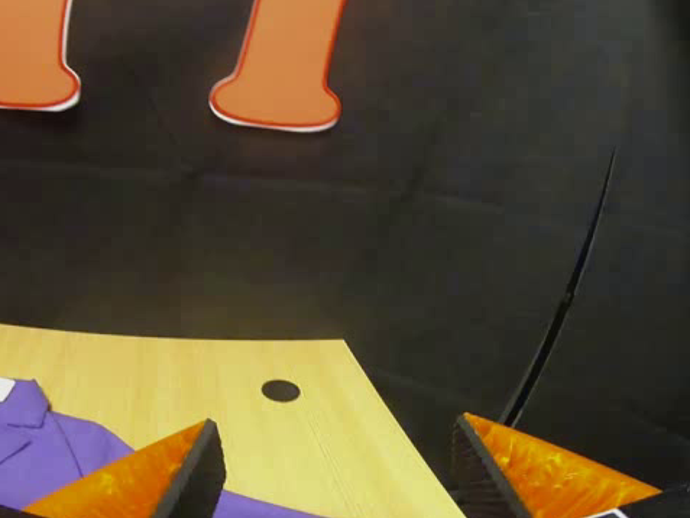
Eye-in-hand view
- Pixel 146,84 — depth? Report lengths in mm. Roughly is fine. Spell it out.
- Four hundred seventy millimetres
- Which is the closer of the two, pixel 362,193 or pixel 423,25?
- Pixel 423,25
- Estimate the true distance between pixel 128,162 and the wooden tabletop at 204,374. Report lengths in mm. Roughly is fine. Spell it out.
- Three hundred fifty-one millimetres
- Camera-to-wooden tabletop at 204,374 range? Report lengths in mm. Roughly is fine. Spell it out.
- Six hundred thirty-nine millimetres
